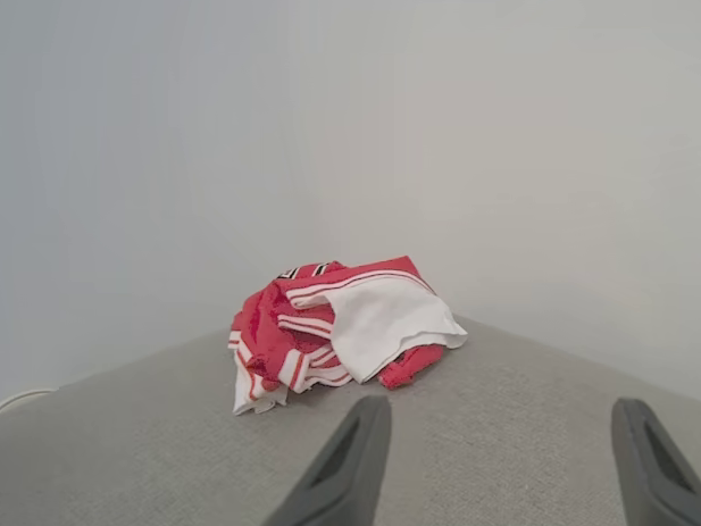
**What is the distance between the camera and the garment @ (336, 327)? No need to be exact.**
I'd estimate 47 centimeters.

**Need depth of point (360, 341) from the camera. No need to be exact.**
Point (360, 341) sits about 47 centimeters away.

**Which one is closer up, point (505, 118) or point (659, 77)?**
Point (659, 77).

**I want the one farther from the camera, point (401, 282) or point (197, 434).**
Point (401, 282) is deeper.

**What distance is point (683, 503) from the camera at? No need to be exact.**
Roughly 7 centimeters.

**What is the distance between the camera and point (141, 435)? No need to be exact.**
Point (141, 435) sits about 45 centimeters away.

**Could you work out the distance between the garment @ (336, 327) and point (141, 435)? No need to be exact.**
~16 centimeters

